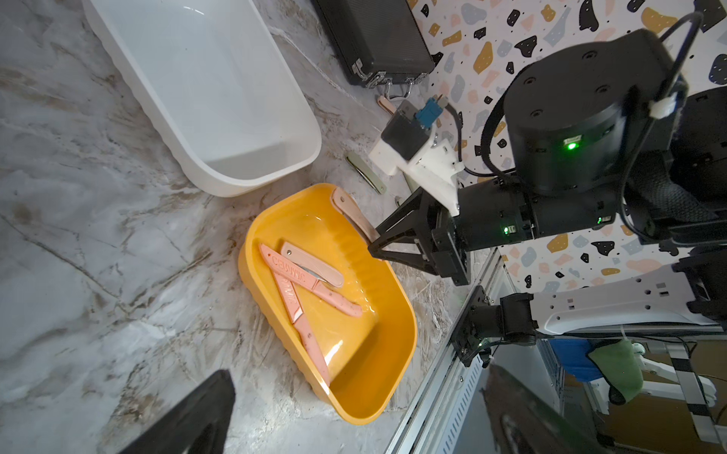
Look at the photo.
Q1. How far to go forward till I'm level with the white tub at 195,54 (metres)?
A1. 0.301 metres

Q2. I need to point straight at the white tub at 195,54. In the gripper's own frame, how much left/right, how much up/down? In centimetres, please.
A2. Left: 19.5 centimetres, then up: 13.2 centimetres

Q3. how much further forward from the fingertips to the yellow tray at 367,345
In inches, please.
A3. 7.6 inches

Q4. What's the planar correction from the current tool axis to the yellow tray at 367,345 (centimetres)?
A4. Right: 1.1 centimetres, then down: 20.4 centimetres

